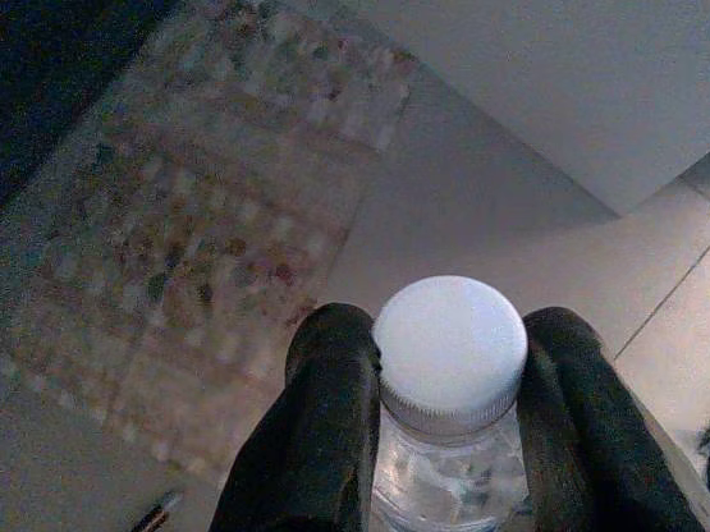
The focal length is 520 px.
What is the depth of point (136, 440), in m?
0.685
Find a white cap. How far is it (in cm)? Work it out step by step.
Position in the image: (450, 335)
Edge pixels: (442, 277), (462, 436)
Span in pixels = sqrt((462 - 442)^2 + (436 - 277)^2) = 160 px
True span ≈ 2.9 cm
Depth = focal length * true span / span in pixels = 520 * 2.9 / 160 = 9.4 cm
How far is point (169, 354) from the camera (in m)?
0.689
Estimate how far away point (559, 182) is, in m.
0.649
